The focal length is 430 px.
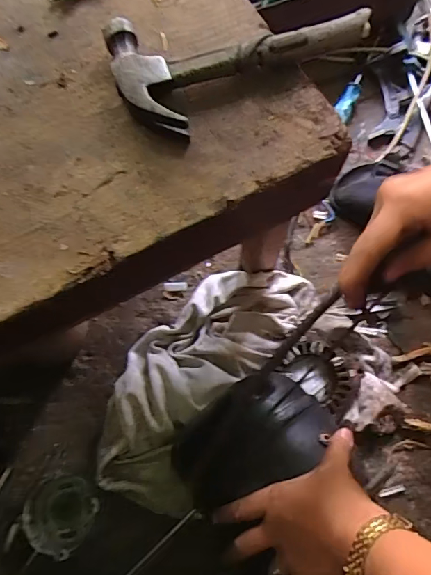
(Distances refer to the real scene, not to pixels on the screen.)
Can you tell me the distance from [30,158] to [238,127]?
6.27 inches

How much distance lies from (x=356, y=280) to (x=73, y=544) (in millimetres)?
472

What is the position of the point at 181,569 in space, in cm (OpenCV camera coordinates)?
(-4.1, 34.1, 52.5)

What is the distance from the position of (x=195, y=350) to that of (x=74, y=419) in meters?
0.189

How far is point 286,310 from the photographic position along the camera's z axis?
0.603m

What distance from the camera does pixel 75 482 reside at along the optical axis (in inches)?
21.77

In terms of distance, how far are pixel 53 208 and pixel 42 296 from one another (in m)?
0.067

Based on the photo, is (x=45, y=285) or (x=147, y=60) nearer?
(x=45, y=285)

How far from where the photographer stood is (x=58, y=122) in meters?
0.336

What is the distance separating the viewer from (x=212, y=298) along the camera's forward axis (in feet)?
1.893

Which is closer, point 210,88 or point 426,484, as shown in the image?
point 210,88

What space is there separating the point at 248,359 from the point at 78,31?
39.7cm

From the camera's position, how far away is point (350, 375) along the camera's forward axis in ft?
1.813

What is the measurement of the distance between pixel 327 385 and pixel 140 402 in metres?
0.239

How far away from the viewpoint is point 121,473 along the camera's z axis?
54.6cm

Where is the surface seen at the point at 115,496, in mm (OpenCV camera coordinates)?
(-127, 264, 547)

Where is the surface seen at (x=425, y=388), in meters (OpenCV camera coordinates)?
(0.283, 0.136, 0.584)

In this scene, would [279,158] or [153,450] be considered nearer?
[279,158]

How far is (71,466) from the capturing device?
1.831 feet

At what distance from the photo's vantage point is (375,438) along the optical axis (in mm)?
564

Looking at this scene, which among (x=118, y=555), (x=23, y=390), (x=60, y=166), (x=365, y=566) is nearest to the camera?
(x=365, y=566)

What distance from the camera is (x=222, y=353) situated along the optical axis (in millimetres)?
556

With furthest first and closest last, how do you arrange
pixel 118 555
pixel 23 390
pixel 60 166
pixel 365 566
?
1. pixel 23 390
2. pixel 118 555
3. pixel 60 166
4. pixel 365 566
